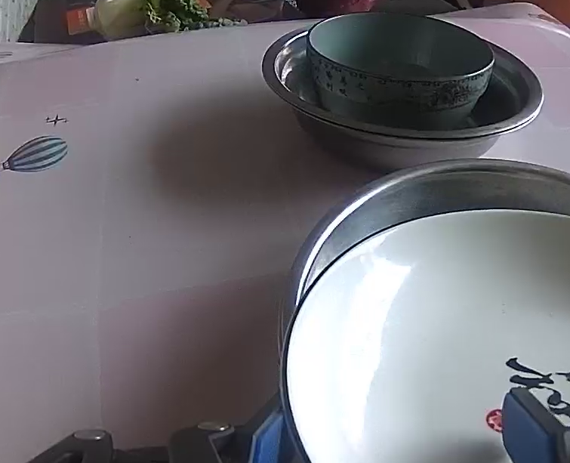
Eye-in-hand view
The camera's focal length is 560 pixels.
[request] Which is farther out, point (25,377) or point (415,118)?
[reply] point (415,118)
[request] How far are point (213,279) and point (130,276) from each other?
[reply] 41 millimetres
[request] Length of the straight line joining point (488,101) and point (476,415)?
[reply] 235 millimetres
